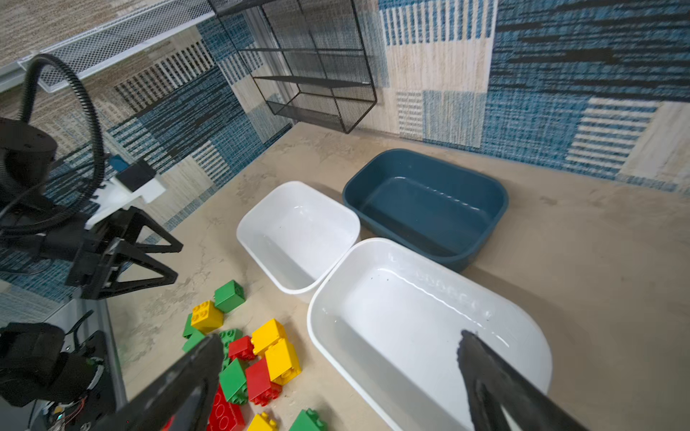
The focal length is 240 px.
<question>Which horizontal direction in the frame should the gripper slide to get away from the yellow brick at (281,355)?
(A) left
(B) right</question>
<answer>B</answer>
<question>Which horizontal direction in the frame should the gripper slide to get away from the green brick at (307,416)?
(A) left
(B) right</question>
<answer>B</answer>
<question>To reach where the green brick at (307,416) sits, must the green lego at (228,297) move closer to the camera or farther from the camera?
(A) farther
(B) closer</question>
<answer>B</answer>
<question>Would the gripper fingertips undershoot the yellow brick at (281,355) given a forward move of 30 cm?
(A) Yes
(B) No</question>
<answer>B</answer>
